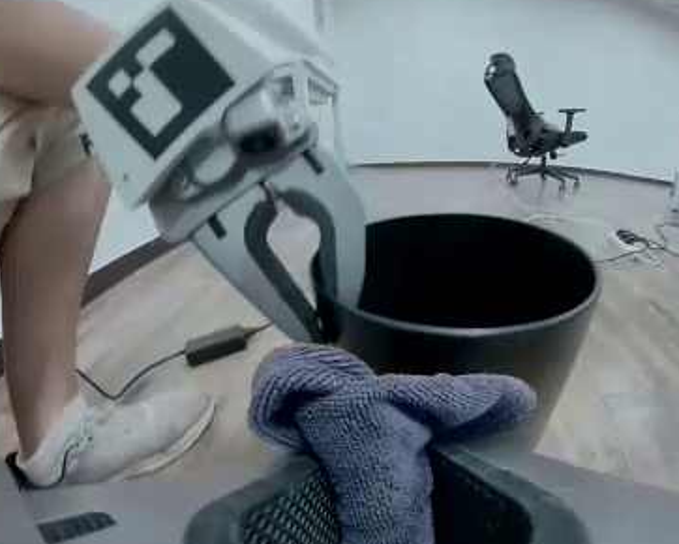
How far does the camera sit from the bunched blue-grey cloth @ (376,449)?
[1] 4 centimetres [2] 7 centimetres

[2] 7 centimetres

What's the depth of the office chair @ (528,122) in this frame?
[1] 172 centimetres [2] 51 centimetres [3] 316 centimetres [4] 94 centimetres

[1] 172 centimetres

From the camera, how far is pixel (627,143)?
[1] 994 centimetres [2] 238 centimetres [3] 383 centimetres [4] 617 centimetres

[2] 238 centimetres

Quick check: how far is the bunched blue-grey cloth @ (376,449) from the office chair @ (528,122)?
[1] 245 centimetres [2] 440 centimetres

[1] 245 centimetres

